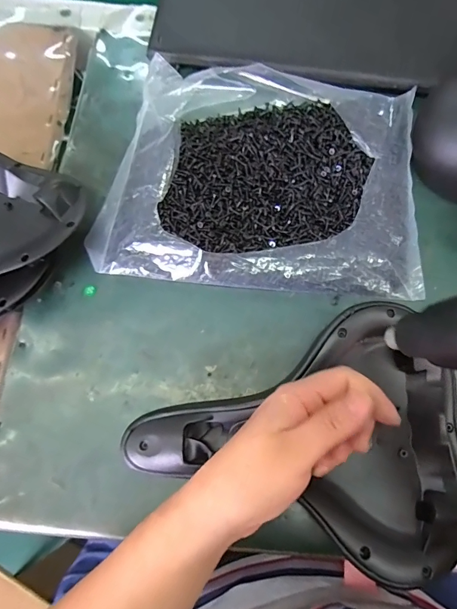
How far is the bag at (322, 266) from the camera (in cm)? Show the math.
Opposite edges: (84, 239), (422, 272)
True size ≈ 33.3 cm
Apparent size = sqrt((422 - 84)^2 + (272 - 239)^2) = 340 px
Focal length ≈ 380 px
Distance = focal length * true size / apparent size = 380 * 33.3 / 340 = 37.2 cm
